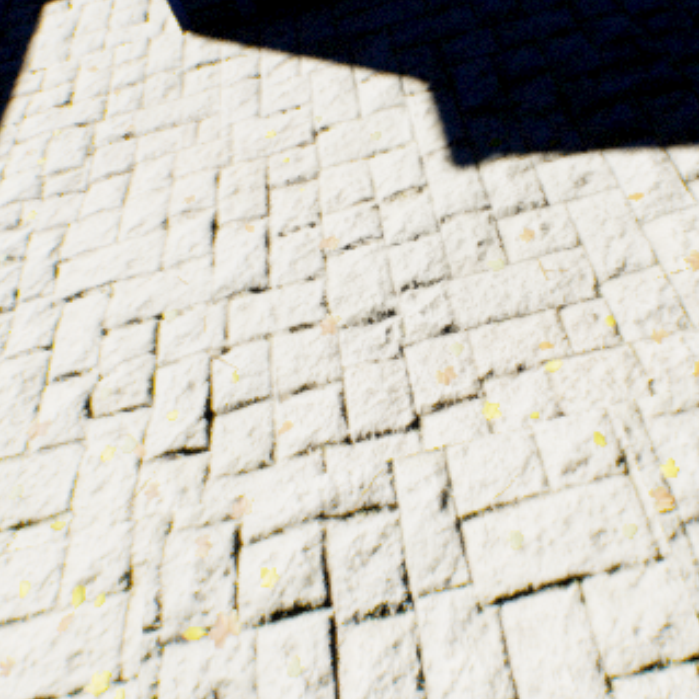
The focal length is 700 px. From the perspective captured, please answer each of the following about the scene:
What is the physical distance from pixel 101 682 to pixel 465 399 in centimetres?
218

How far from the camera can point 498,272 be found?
421 cm

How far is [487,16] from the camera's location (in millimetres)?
5638

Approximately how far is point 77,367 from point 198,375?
34.7 inches

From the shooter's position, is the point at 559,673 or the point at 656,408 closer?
the point at 559,673

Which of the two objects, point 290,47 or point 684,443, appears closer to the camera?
point 684,443

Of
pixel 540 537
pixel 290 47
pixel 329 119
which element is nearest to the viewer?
pixel 540 537

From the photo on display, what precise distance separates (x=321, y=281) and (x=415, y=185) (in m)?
0.98

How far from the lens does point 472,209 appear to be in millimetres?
4533

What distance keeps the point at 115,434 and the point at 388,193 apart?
7.62ft

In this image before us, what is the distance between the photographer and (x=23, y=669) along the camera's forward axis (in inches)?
148

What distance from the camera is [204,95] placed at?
19.9 feet

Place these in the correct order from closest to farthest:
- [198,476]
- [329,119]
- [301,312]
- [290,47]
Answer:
[198,476] < [301,312] < [329,119] < [290,47]

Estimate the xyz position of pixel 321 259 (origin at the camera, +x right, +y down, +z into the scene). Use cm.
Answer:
(-17, -63, 466)

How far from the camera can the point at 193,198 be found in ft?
17.5

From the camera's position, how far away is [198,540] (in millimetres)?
3851

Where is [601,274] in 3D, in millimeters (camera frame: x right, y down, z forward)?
(1494, -456, 3995)

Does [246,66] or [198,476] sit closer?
[198,476]

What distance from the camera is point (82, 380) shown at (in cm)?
466

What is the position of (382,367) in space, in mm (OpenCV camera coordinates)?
(206, 71, 4087)

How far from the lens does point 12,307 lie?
5203mm

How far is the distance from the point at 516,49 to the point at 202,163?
269 centimetres

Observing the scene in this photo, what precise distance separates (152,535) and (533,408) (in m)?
2.11
